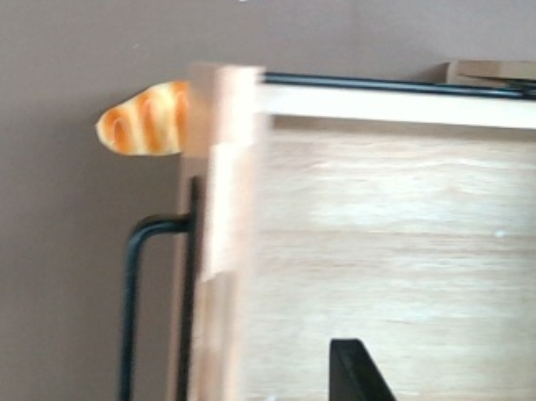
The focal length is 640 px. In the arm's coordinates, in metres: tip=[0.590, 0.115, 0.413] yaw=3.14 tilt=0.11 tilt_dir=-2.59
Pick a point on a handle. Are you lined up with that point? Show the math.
Handle: at (168, 223)
Spot straight below the gripper: (126, 133)
Offset right in the image ≈ 0.018 m
Offset up in the image ≈ -0.014 m
Image right, in the arm's axes = (cos(yaw), sin(yaw)) = (cos(3.14), sin(3.14)) = (-1.000, 0.002)
Image up, in the arm's axes = (-sin(yaw), cos(yaw)) = (-0.002, -1.000)
Move = offset right * image right + offset up * image up = 0.018 * (-1.000, 0.002) + (-0.014) * (-0.002, -1.000) = (-0.018, 0.014) m
Goal = tip + move = (0.590, 0.115) + (-0.018, 0.014) = (0.572, 0.129) m
Distance to move = sqrt((-0.018)^2 + 0.014^2) = 0.023 m
Lined up (within 0.02 m)? 0.023 >= 0.02, so no
